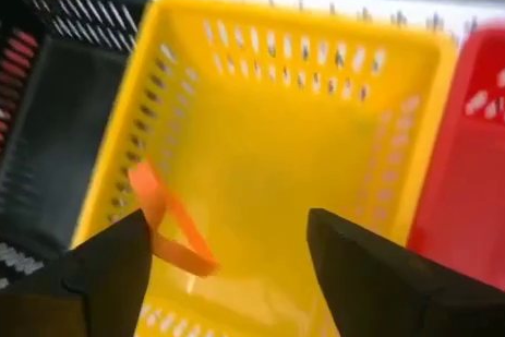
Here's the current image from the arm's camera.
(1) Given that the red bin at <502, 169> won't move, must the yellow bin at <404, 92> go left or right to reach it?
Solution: Right.
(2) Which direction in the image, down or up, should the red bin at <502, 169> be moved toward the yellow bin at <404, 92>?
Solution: Up.
